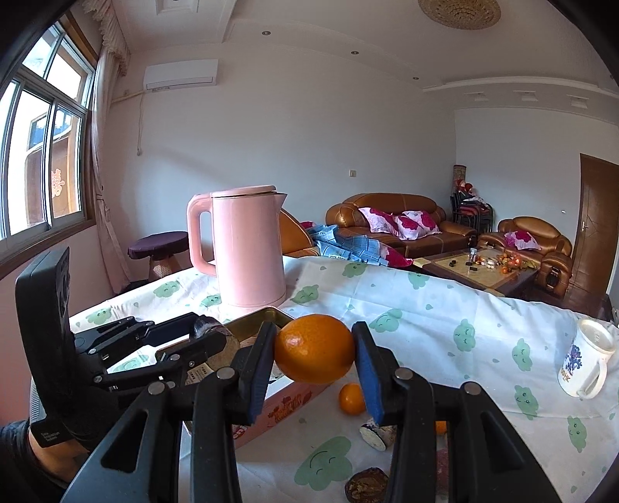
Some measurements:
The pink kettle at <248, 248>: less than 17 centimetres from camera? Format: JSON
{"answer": false}
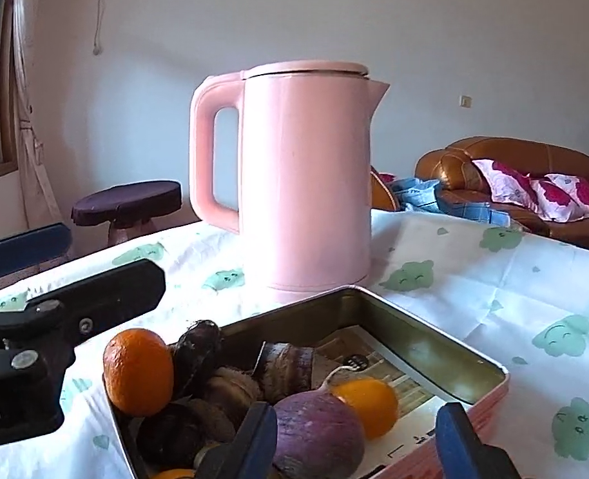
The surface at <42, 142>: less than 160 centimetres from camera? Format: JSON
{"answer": false}
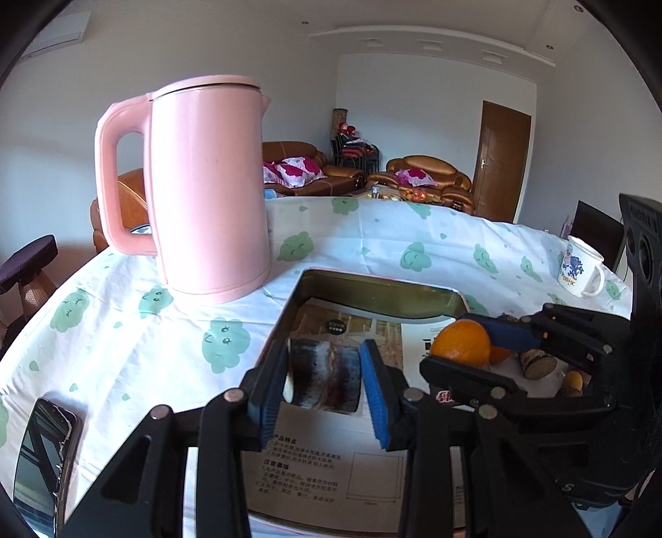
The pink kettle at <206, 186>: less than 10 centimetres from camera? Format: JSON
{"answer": false}
